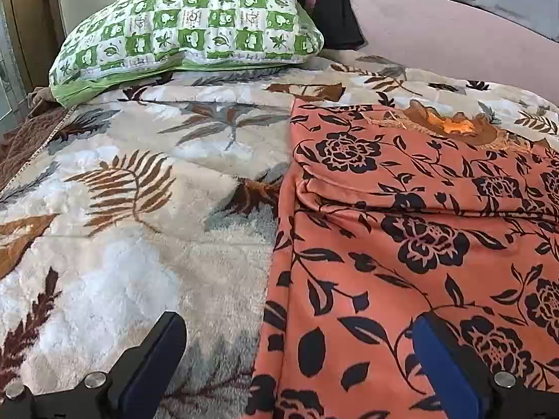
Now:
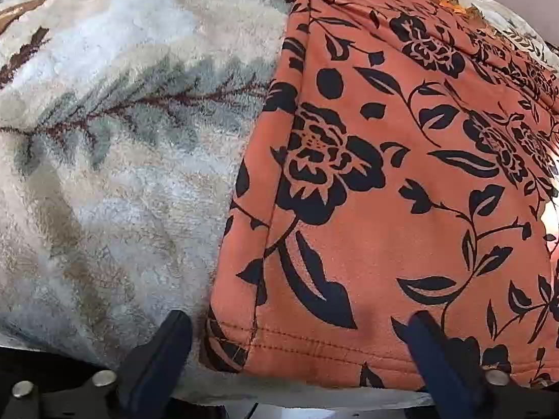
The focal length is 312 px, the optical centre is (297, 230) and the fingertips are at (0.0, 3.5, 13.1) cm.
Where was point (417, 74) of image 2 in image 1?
[405, 312]
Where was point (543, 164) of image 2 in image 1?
out of view
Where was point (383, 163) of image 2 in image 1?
out of view
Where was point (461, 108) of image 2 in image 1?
[460, 325]
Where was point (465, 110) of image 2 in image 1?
[464, 326]
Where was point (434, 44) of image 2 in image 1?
[432, 236]
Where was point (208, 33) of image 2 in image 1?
[193, 303]
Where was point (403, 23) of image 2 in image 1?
[395, 220]
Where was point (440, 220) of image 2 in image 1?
out of view
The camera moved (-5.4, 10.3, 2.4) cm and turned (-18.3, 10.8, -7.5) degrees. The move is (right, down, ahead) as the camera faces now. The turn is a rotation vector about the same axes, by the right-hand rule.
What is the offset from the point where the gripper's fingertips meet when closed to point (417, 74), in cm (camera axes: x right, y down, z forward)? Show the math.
Match in image 1: (405, 312)
Lens distortion: too large to triangulate
Depth by eye ≈ 18.4 cm
Right of the camera ≈ 8.3 cm
Down from the camera ≈ -10.7 cm
Offset = (right, down, depth) - fingertips = (8.3, -10.7, 18.4) - (0.0, 3.5, 13.1) = (8.3, -14.2, 5.3) cm
Would closing now pinch that exact spot? no
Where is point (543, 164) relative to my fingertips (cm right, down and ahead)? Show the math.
Match in image 1: out of view, so can't triangulate
Depth by eye ≈ 22.0 cm
Right of the camera ≈ 23.0 cm
Down from the camera ≈ -6.2 cm
Offset = (right, down, depth) - fingertips = (23.0, -6.2, 22.0) - (0.0, 3.5, 13.1) = (23.0, -9.7, 8.9) cm
Would closing now pinch that exact spot? no
